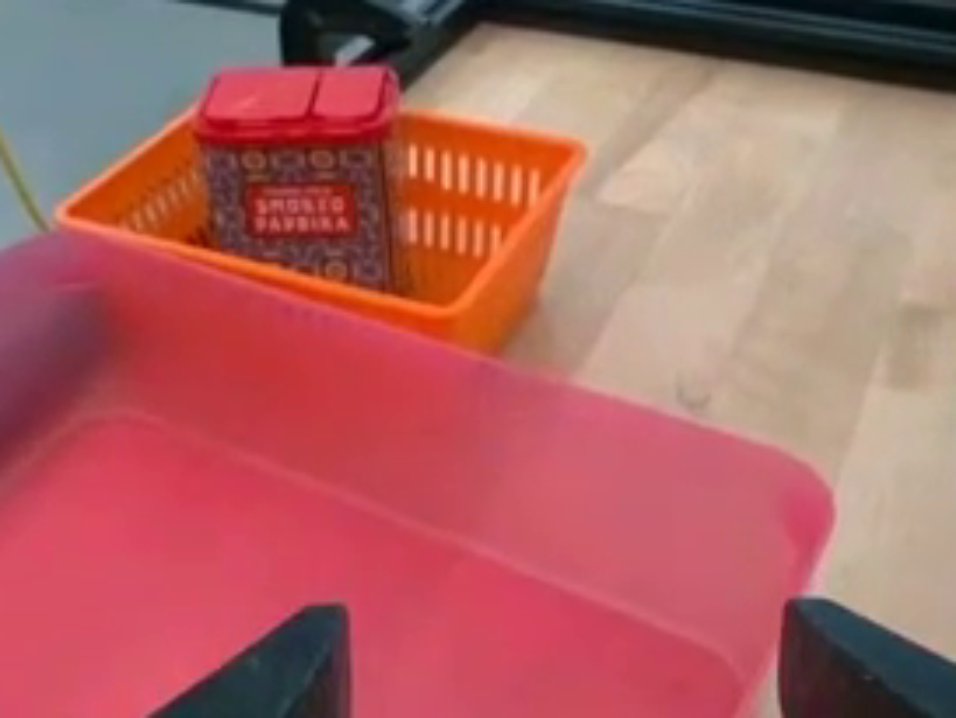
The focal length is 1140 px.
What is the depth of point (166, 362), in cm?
36.4
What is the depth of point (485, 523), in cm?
32.9
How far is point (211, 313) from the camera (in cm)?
34.0
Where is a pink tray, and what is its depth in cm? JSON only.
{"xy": [131, 453], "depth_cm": 37.1}
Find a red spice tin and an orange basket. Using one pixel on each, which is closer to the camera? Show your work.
Red spice tin: at (292, 120), depth ≈ 36.4 cm
Orange basket: at (488, 173), depth ≈ 41.2 cm
Comparison: 36.4 < 41.2
Closer: red spice tin
